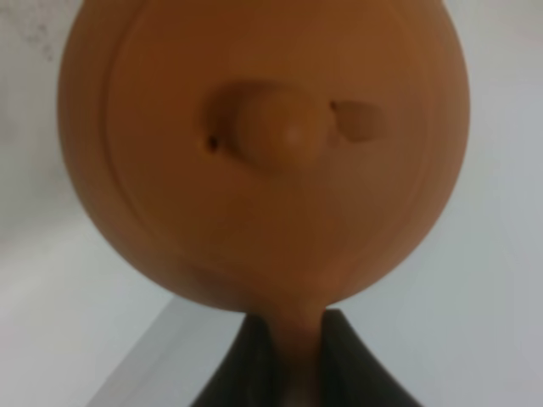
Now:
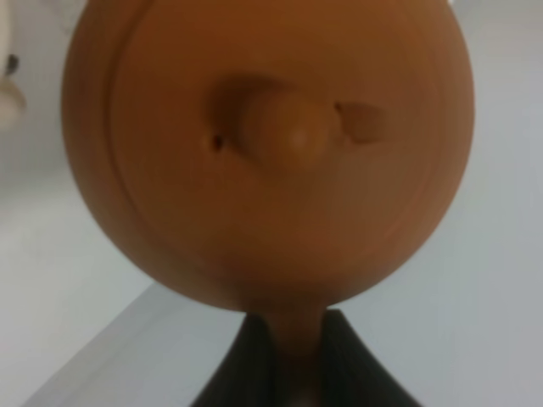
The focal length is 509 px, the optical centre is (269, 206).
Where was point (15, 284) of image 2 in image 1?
[36, 303]
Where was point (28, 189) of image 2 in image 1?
[26, 205]
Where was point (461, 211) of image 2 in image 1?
[480, 173]
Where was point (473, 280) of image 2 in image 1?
[502, 242]
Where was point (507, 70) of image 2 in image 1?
[504, 23]
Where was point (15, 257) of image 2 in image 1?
[29, 275]
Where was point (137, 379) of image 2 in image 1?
[179, 387]
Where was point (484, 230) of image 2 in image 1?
[506, 189]
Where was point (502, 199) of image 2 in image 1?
[520, 154]
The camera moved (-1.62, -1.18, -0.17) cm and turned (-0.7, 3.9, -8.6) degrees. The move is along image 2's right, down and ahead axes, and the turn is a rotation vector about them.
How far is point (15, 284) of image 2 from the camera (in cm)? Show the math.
Match in image 1: (36, 303)
Lens distortion: small
Without the rotation = (36, 303) rotated by (0.7, -3.9, 8.6) degrees = (-19, 260)
Shift in x = -19 - 15 = -34 px
Pixels from centre = -19 - 269 = -288 px
Depth = (focal length * move right - pixels from centre * move ahead) / shift = (509 * (-1.62) - (-288) * (-0.17)) / (-34) = (-824.58 - 48.96) / (-34) = -873.54 / (-34) = 25.7 cm
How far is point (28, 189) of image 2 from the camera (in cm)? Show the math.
Match in image 1: (26, 205)
Lens distortion: small
Without the rotation = (26, 205) rotated by (0.7, -3.9, 8.6) degrees = (-15, 158)
Shift in x = -15 - 28 = -43 px
Pixels from centre = -15 - 269 = -284 px
Depth = (focal length * move right - pixels from centre * move ahead) / shift = (509 * (-1.62) - (-284) * (-0.17)) / (-43) = (-824.58 - 48.28) / (-43) = -872.86 / (-43) = 20.3 cm
